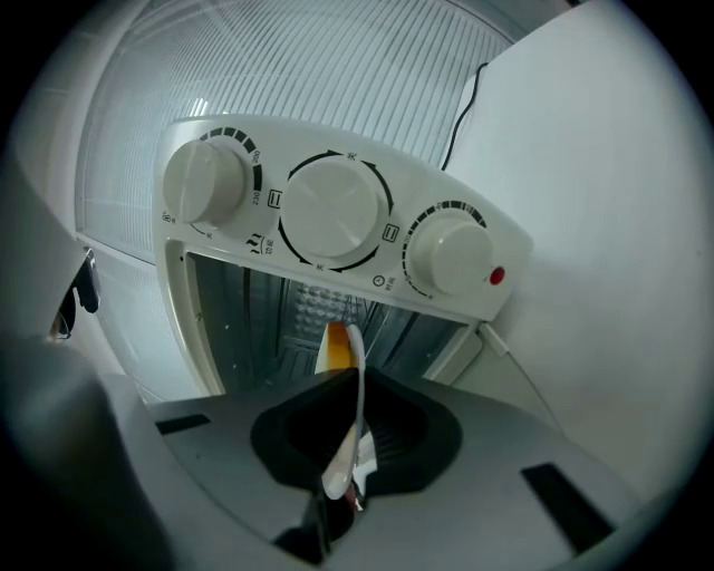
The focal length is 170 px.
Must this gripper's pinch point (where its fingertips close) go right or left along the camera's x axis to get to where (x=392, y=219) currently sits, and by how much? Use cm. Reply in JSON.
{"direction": "right", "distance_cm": 2.3}

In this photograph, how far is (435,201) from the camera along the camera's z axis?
7.4cm

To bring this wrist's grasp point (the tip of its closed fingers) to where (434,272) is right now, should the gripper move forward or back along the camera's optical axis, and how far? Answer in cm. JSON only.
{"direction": "back", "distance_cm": 3.4}

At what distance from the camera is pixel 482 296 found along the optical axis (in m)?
0.10

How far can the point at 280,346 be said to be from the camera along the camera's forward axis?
1.296ft

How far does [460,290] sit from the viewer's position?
0.08 meters

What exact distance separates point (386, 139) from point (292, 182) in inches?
14.61

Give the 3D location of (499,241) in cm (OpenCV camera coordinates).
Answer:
(8.6, -2.7, 8.5)

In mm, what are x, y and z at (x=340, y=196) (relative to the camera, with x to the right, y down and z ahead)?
(-7, -35, 63)

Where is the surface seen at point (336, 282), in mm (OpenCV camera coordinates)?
(-12, -1, 91)

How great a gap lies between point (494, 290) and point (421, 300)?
5.7 centimetres

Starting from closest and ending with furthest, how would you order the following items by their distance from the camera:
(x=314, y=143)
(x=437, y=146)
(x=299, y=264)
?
(x=314, y=143), (x=299, y=264), (x=437, y=146)

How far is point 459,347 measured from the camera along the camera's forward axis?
128mm

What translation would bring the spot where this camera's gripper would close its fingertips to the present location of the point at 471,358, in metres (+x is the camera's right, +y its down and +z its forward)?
(0.100, 0.008, 0.011)

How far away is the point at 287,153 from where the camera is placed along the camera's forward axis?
6.1 cm

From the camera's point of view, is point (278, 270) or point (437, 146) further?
point (437, 146)

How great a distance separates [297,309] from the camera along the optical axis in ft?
1.31

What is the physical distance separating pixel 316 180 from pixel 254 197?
0.108 ft

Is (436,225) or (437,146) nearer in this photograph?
(436,225)

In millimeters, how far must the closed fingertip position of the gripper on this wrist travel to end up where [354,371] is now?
10

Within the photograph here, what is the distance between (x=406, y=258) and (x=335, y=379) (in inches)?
2.99

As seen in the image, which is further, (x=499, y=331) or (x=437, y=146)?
(x=437, y=146)

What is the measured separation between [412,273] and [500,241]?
2.43 inches

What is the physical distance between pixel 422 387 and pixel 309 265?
3.30 inches

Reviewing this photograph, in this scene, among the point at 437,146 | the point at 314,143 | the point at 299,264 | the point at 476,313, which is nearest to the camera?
the point at 314,143

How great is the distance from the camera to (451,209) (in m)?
0.08

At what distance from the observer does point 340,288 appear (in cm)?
9.5
